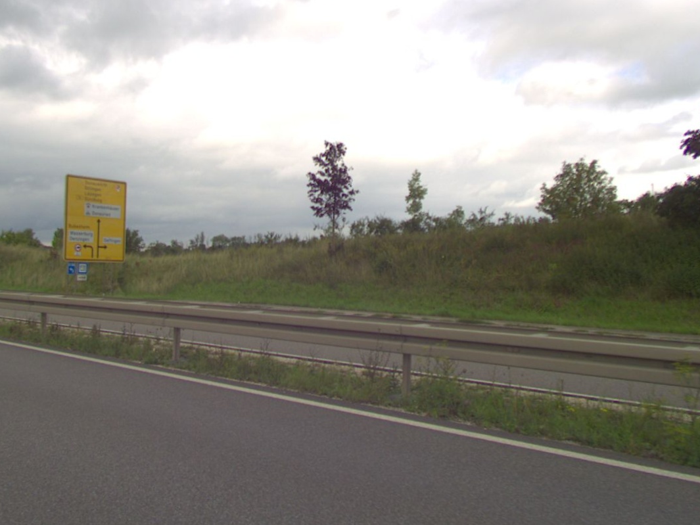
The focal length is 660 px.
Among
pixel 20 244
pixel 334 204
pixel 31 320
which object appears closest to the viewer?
pixel 31 320

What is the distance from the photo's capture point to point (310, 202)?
32.2m

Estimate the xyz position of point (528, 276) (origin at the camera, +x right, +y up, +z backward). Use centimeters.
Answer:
(666, -49, -2562)

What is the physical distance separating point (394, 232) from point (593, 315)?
1449 centimetres

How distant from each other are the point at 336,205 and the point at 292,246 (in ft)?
23.6

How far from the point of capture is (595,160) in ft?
106

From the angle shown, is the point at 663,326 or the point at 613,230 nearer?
the point at 663,326

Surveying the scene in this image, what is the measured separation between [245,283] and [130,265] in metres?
10.8

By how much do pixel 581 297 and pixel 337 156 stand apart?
520 inches

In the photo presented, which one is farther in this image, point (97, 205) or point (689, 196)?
point (97, 205)

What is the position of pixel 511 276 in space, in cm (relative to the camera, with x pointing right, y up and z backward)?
(620, -50, -2626)

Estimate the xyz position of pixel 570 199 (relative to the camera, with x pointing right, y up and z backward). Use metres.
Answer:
(10.35, 2.93, -32.24)

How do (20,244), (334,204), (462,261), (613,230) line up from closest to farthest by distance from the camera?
(613,230), (462,261), (334,204), (20,244)

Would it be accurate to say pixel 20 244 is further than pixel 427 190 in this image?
Yes

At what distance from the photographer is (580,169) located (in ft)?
107

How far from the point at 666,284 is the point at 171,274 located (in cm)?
2426

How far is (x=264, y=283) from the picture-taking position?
32.0 m

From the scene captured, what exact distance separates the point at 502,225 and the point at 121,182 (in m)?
20.0

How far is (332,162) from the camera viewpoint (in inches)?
1254

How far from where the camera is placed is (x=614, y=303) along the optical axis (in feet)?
75.8

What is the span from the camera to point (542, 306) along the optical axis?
2407 centimetres

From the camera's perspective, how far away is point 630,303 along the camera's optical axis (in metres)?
22.8

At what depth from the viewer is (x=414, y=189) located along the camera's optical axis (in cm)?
3586
